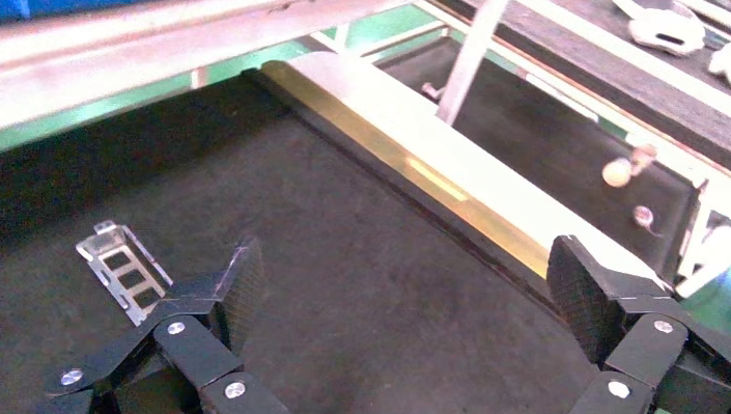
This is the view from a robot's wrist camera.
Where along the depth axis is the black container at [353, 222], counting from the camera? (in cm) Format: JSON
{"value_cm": 46.7}
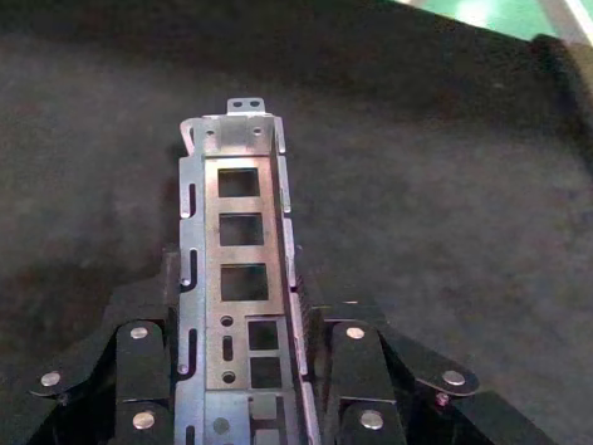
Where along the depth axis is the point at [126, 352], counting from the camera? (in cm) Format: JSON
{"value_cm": 10.7}
